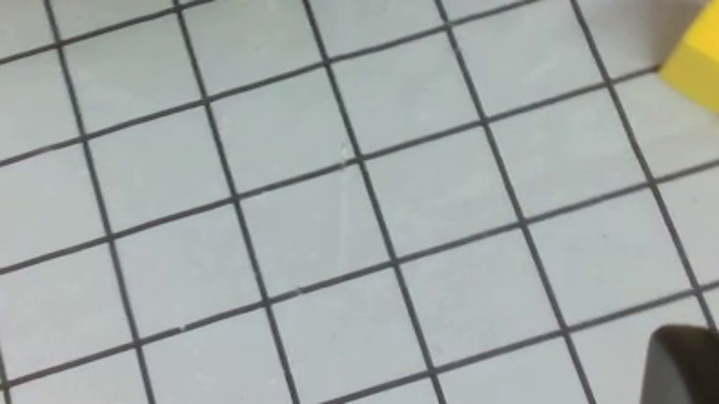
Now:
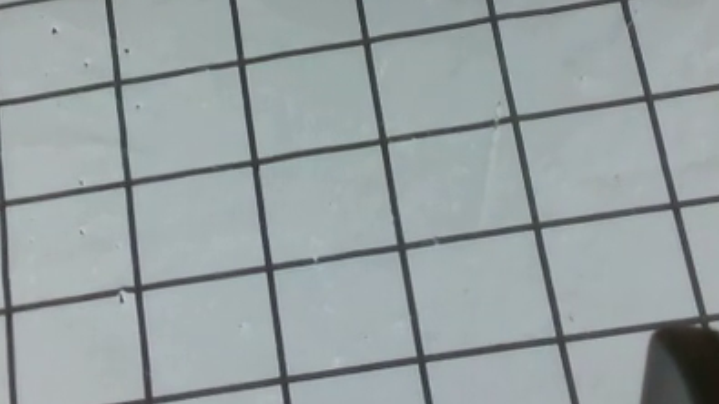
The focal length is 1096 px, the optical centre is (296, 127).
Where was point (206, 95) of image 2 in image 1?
[51, 176]
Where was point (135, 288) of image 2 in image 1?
[2, 385]
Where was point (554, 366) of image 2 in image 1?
[429, 400]
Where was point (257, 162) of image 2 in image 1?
[112, 237]
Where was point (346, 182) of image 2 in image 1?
[203, 245]
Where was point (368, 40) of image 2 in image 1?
[207, 100]
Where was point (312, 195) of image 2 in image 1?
[170, 263]
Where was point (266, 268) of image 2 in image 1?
[134, 344]
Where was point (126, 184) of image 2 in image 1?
out of view
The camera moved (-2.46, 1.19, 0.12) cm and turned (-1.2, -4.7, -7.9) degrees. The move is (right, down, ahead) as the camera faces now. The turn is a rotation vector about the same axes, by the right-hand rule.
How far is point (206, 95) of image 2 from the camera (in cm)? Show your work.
In image 1: (51, 176)
Lens distortion: small
With the camera's turn undone = (51, 176) rotated by (1.2, 4.7, 7.9) degrees = (141, 125)
Parallax in x = 141 - 206 = -65 px
Pixels from centre = 141 - 296 = -155 px
Depth = (focal length * move right - pixels from centre * move ahead) / parallax = (1096 * (-2.46) - (-155) * 0.12) / (-65) = (-2696.16 - (-18.6)) / (-65) = -2677.56 / (-65) = 41.2 cm
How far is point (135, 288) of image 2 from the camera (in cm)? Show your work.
In image 1: (2, 385)
Lens distortion: small
With the camera's turn undone = (2, 385) rotated by (1.2, 4.7, 7.9) degrees = (67, 321)
Parallax in x = 67 - 135 = -68 px
Pixels from centre = 67 - 296 = -229 px
Depth = (focal length * move right - pixels from centre * move ahead) / parallax = (1096 * (-2.46) - (-229) * 0.12) / (-68) = (-2696.16 - (-27.48)) / (-68) = -2668.68 / (-68) = 39.2 cm
